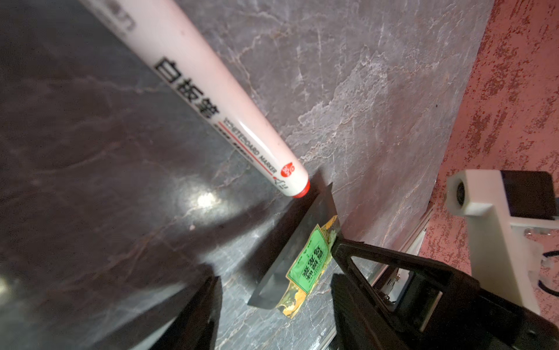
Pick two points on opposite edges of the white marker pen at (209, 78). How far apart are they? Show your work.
True size ≈ 1.5 cm
Edges: (187, 102), (223, 64)
Size in pixels = sqrt((223 - 187)^2 + (102 - 64)^2) = 52 px
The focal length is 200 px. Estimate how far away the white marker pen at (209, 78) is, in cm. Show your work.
Depth = focal length * true size / size in pixels = 200 * 1.5 / 52 = 5.8 cm
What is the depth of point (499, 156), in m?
0.375
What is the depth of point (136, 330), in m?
0.079
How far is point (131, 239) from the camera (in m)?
0.068
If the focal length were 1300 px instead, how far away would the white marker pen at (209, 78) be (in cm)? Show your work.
Depth = focal length * true size / size in pixels = 1300 * 1.5 / 52 = 37.5 cm
